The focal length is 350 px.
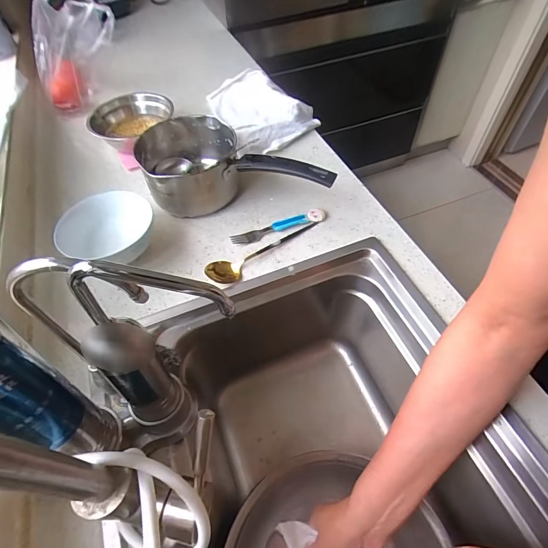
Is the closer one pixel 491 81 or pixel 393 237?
pixel 393 237

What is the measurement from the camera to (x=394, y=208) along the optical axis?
5.855ft

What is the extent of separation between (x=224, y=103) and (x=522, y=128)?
166.1 cm

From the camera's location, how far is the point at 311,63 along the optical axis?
1359 mm

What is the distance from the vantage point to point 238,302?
0.493 meters

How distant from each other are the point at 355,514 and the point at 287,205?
445 mm

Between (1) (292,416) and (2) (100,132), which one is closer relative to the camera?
(1) (292,416)

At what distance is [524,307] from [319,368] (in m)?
0.399

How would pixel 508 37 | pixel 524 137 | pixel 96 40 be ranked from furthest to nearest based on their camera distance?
pixel 524 137
pixel 508 37
pixel 96 40

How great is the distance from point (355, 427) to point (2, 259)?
0.577 meters

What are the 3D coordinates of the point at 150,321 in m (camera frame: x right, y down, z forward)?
(-0.166, 0.064, 0.475)

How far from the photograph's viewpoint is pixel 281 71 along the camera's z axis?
1.308m

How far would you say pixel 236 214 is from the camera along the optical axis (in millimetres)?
594

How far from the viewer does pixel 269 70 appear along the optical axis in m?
1.273

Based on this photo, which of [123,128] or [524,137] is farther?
[524,137]

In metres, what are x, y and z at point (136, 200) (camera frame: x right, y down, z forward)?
(-0.211, -0.112, 0.539)

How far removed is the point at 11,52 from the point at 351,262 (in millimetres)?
914

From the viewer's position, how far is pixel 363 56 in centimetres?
147.9

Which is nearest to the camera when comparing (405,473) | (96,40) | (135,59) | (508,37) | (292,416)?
(405,473)

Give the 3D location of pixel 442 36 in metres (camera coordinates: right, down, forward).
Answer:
(0.814, -1.147, 1.710)

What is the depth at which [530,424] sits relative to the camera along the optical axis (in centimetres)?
38.5

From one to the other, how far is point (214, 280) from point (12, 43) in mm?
816

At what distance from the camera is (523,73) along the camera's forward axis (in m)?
1.523
